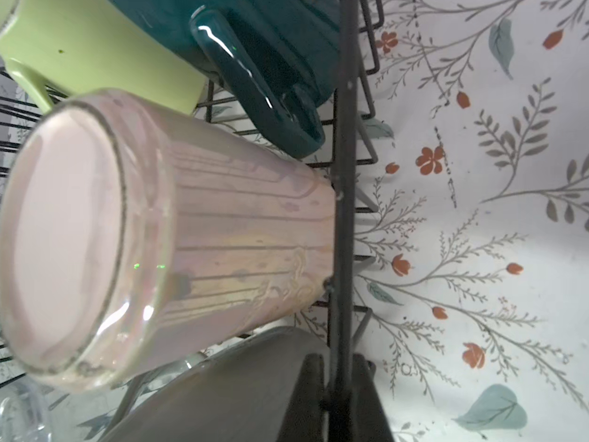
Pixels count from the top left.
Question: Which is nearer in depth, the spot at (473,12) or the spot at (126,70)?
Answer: the spot at (473,12)

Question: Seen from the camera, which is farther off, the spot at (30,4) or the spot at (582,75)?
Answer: the spot at (30,4)

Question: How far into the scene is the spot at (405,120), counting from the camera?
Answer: 0.183 m

